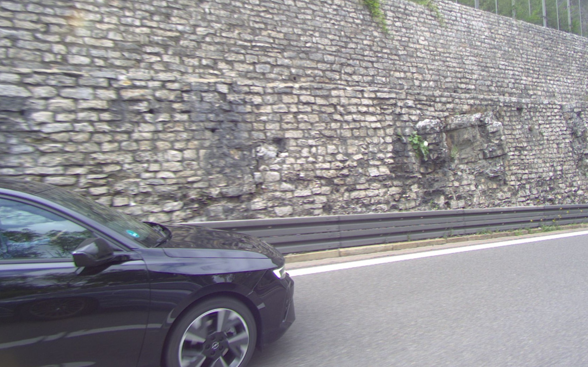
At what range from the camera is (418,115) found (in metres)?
9.56

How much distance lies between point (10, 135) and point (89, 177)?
112 cm

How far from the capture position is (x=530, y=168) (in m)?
12.0

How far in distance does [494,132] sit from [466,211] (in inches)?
132

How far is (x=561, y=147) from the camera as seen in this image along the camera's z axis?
1337 cm

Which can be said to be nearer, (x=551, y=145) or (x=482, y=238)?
(x=482, y=238)

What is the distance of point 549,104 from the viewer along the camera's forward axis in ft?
44.8

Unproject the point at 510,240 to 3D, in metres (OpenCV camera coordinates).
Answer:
(5.29, 1.33, 8.33)

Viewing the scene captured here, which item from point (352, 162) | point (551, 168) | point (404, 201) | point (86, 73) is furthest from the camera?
point (551, 168)

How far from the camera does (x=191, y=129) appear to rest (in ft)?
21.1

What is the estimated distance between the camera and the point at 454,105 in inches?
413

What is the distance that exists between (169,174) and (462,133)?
839 cm

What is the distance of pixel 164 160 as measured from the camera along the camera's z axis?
6096 mm

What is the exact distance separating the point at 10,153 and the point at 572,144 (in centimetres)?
1792

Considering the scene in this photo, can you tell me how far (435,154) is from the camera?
954cm

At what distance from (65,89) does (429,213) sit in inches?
308

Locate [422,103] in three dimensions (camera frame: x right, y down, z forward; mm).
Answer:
(3638, -2176, 9696)

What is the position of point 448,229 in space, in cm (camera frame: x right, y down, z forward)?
(388, 112, 862)

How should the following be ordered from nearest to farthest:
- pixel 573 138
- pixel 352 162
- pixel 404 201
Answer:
pixel 352 162 < pixel 404 201 < pixel 573 138

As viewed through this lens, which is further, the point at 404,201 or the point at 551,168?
the point at 551,168

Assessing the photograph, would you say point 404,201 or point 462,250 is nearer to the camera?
point 462,250

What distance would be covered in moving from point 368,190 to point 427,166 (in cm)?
246

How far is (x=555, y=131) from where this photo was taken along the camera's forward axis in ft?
43.8
